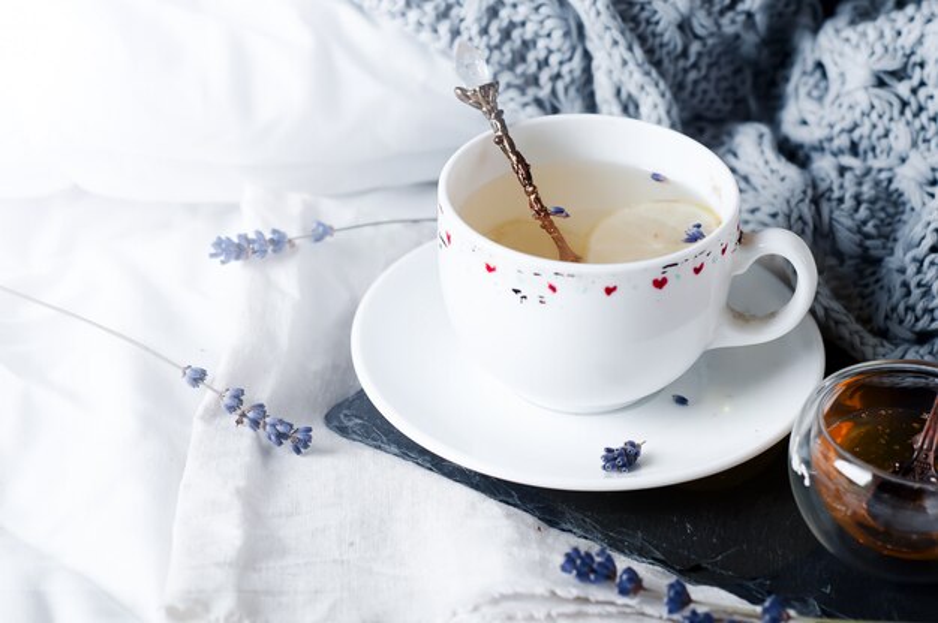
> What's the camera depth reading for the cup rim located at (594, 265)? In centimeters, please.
54.2
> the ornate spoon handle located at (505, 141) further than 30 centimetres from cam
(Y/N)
Y.
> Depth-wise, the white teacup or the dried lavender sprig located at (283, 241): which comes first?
white teacup
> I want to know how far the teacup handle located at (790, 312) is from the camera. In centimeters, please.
58.4
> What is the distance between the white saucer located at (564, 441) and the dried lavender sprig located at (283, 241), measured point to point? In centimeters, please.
13.6
